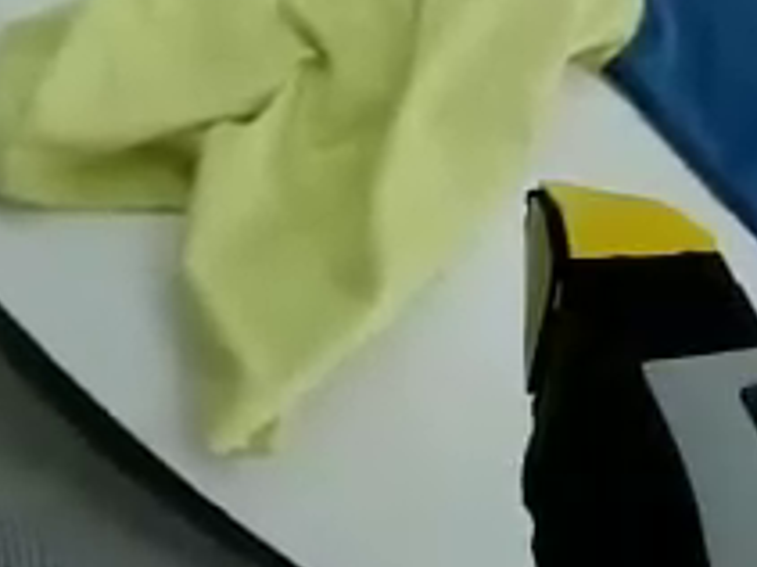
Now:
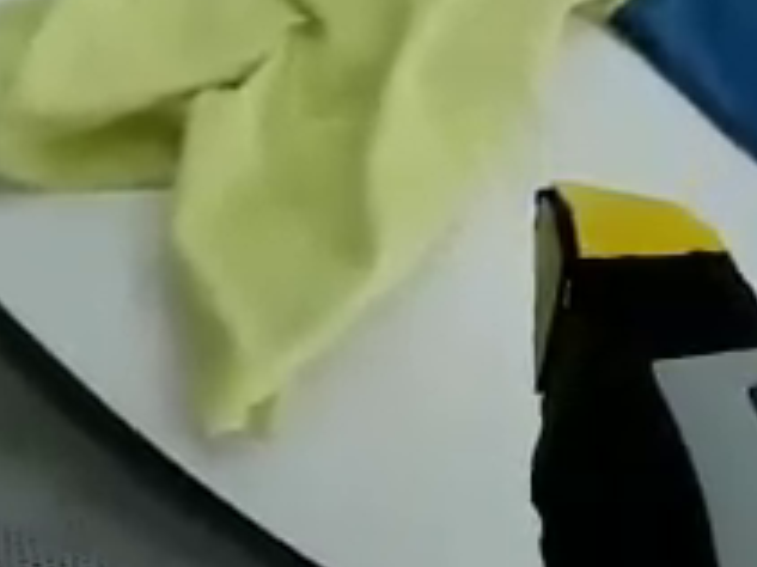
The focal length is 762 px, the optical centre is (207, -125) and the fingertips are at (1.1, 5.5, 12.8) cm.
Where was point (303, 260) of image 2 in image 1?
[309, 293]
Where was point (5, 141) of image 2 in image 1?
[22, 163]
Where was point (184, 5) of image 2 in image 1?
[197, 32]
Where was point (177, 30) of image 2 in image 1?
[191, 57]
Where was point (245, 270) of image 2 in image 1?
[254, 302]
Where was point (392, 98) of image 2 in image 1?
[398, 138]
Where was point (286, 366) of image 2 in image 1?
[291, 393]
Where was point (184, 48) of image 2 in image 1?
[198, 77]
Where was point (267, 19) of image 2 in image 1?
[278, 51]
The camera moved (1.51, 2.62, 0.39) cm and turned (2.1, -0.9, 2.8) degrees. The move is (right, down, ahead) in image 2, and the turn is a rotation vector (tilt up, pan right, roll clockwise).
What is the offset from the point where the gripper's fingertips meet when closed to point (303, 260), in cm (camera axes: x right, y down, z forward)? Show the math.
Same point in image 1: (309, 293)
Lens distortion: too large to triangulate
Estimated depth ~ 22.8 cm
Right of the camera ~ 3.2 cm
Down from the camera ~ 12.7 cm
From the fingertips = (right, down, depth) - fingertips = (3.2, 12.7, 22.8) - (1.1, 5.5, 12.8) = (2.1, 7.2, 10.0) cm
Is that point where the fingertips would close? no
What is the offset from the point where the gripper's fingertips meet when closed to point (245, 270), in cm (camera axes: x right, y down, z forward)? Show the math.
Same point in image 1: (254, 302)
Lens distortion: too large to triangulate
Estimated depth ~ 22.8 cm
Right of the camera ~ 1.3 cm
Down from the camera ~ 13.1 cm
From the fingertips = (right, down, depth) - fingertips = (1.3, 13.1, 22.8) - (1.1, 5.5, 12.8) = (0.2, 7.6, 10.0) cm
Is that point where the fingertips would close? no
